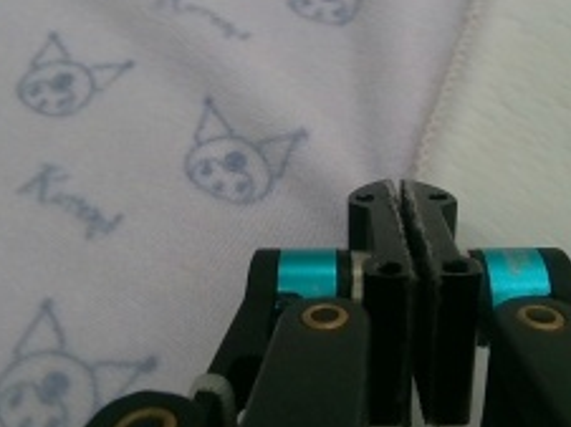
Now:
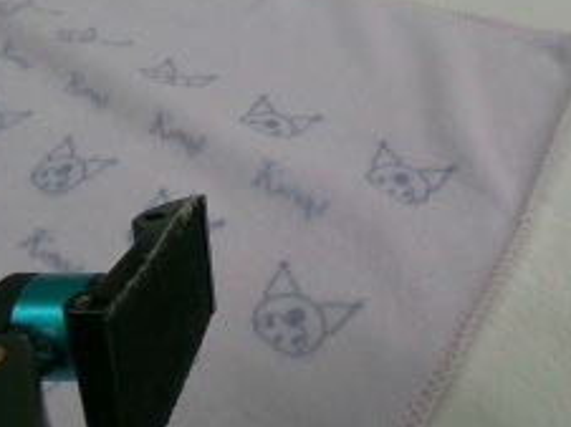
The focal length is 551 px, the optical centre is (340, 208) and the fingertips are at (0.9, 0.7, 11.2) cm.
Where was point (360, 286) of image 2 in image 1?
[298, 117]
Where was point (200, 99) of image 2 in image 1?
out of view
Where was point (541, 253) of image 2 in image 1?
[504, 76]
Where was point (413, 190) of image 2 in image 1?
[343, 6]
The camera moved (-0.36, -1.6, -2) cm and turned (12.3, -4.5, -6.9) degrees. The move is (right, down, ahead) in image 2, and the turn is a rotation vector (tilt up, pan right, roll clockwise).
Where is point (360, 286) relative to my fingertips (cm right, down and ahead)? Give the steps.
Match in image 1: (298, 117)
Lens distortion: small
With the camera's turn undone = (298, 117) rotated by (-12.3, 4.5, 6.9) degrees = (346, 234)
Shift in y = 234 − 286 = -52 px
Pixels from centre = 234 − 208 = 26 px
Depth = (focal length × move down − pixels from centre × move ahead) ÷ shift = (551 × (-1.6) − 26 × (-2)) ÷ (-52) = (-881.6 − (-52)) ÷ (-52) = -829.6 ÷ (-52) = 16.0 cm
Right of the camera = (x − centre x) × depth ÷ focal length = (360 − 340) × 16.0 ÷ 551 = 0.6 cm
Down from the camera = (y − centre y) × depth ÷ focal length = (286 − 208) × 16.0 ÷ 551 = 2.3 cm
Offset = (right, down, depth) − fingertips = (0.6, 2.3, 16.0) − (0.9, 0.7, 11.2) = (-0.3, 1.6, 4.8) cm
Between the fingers? no
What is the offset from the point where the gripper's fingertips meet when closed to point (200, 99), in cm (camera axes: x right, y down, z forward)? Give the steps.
Match in image 1: out of view, so can't triangulate
Depth by eye ≈ 21.7 cm
Right of the camera = (x − centre x) × depth ÷ focal length = (200 − 340) × 21.7 ÷ 551 = -5.5 cm
Down from the camera = (y − centre y) × depth ÷ focal length = (99 − 208) × 21.7 ÷ 551 = -4.3 cm
Offset = (right, down, depth) − fingertips = (-5.5, -4.3, 21.7) − (0.9, 0.7, 11.2) = (-6.4, -5.0, 10.5) cm
Between the fingers? no
